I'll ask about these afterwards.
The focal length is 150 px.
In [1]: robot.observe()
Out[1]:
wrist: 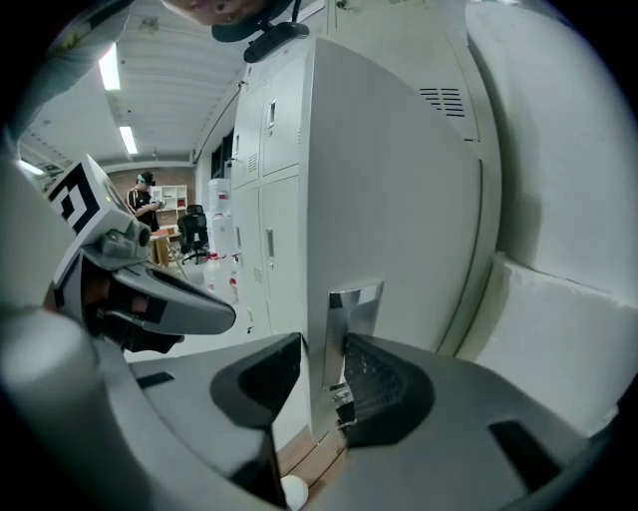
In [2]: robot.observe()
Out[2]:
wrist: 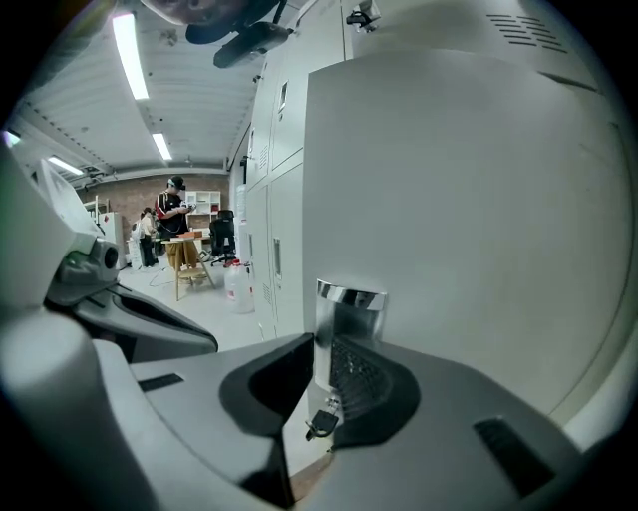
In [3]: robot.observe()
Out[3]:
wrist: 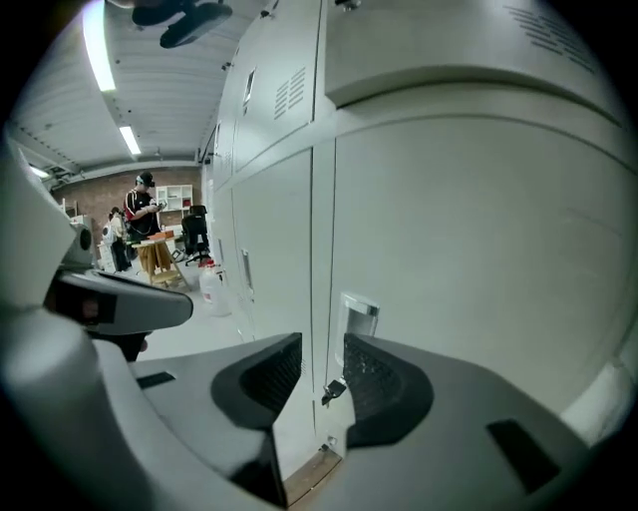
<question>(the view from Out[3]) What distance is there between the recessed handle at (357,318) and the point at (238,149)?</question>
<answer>roughly 0.40 metres</answer>
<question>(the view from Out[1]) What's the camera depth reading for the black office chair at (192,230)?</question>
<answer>2.43 metres.</answer>
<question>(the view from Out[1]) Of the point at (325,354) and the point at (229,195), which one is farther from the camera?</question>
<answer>The point at (229,195) is more distant.</answer>
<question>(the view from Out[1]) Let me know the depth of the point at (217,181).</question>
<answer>The depth is 1.48 metres.</answer>
